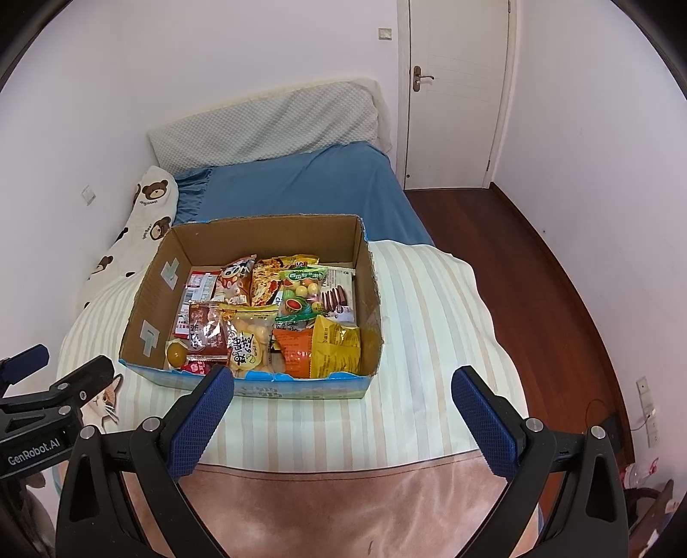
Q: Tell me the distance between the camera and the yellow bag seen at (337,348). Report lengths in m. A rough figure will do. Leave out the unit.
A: 0.3
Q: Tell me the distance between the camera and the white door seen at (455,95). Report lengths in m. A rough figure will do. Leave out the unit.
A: 1.3
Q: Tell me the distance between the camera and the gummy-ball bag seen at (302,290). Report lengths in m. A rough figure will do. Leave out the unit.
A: 0.4
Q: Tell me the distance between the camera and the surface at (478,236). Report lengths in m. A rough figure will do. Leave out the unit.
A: 1.6
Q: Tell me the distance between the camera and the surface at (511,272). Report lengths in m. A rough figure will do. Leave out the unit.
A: 1.4
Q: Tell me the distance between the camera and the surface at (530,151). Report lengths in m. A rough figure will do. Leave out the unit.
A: 1.4
